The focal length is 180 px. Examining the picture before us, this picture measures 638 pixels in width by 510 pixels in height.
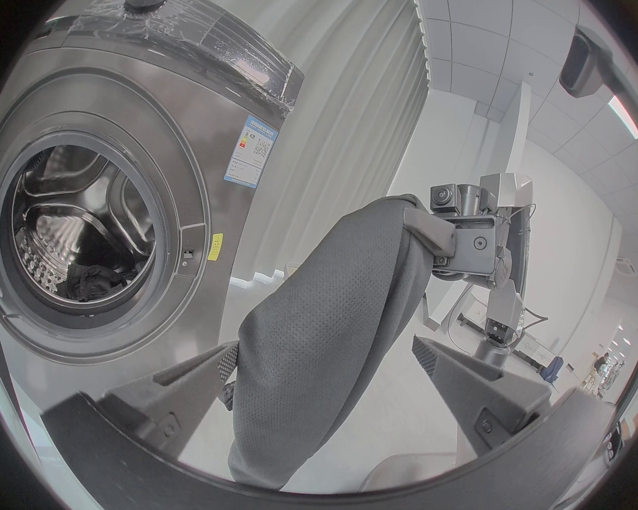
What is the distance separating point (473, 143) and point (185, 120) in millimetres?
2992

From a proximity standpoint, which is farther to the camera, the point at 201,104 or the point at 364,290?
the point at 201,104

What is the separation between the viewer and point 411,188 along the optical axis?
214.8cm

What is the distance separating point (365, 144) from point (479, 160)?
1849 mm

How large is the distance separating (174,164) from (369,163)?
156.5 cm

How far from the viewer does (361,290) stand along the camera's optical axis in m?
0.091

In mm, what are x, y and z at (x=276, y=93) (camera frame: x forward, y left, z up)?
(220, 69, 256)

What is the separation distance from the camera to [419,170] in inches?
81.05

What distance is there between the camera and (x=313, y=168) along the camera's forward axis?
3.219 ft

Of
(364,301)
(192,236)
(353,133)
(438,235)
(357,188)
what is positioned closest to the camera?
(364,301)

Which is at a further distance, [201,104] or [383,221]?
[201,104]

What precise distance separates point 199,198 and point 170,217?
0.173 feet

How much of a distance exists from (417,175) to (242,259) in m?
2.340

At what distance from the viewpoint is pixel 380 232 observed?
0.324 ft

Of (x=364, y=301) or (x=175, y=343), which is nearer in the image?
(x=364, y=301)

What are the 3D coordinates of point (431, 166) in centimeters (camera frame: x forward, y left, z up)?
(197.8, -149.6, 118.3)

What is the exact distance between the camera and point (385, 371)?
31.90 inches

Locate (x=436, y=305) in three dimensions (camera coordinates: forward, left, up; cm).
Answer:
(147.0, -110.9, -48.8)

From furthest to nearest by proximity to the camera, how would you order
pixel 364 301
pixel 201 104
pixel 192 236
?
pixel 192 236 > pixel 201 104 > pixel 364 301

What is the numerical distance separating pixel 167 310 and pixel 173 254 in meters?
0.122

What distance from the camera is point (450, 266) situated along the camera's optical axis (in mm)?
137

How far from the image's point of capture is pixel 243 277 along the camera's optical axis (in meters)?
1.017

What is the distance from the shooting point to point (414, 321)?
1516mm
